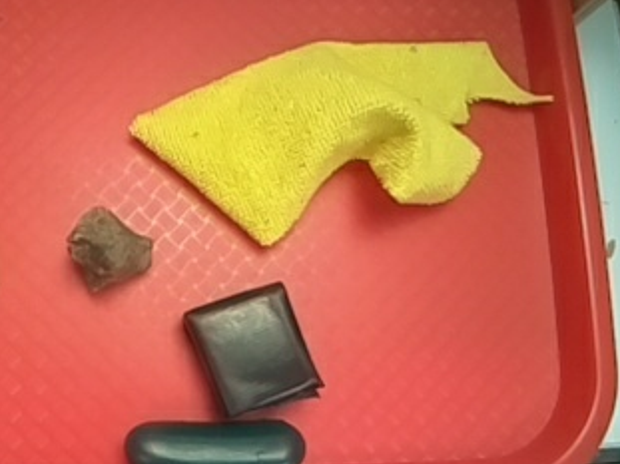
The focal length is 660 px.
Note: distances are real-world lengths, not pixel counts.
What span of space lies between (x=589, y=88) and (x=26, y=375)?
0.31 metres

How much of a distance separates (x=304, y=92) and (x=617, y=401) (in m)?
0.21

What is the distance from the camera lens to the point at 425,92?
0.32 metres

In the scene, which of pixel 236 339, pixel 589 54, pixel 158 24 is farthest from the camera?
pixel 589 54

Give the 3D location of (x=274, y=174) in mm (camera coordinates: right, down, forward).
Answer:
(-14, -24, 277)

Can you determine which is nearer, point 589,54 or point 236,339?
point 236,339

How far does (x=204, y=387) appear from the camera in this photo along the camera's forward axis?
0.27 meters

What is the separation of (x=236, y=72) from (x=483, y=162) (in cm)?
12.4

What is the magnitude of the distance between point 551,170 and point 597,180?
2.0 centimetres

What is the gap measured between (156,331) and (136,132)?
87 mm

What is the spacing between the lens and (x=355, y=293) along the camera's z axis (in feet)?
0.98

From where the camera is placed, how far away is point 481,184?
1.084 ft

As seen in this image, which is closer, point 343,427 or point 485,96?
point 343,427

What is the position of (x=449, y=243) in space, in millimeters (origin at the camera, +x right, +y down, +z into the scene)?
(62, 6, 318)

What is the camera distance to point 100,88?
29.2 cm

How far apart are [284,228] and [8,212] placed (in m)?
0.12

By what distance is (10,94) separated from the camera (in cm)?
28.2

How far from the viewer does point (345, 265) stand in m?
0.30

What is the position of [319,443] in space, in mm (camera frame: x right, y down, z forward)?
(6, 90, 281)

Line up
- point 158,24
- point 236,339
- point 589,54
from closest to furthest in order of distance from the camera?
point 236,339 → point 158,24 → point 589,54

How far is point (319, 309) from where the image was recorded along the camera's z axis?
0.966 feet

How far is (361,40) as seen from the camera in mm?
337

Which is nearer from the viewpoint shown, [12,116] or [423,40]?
[12,116]
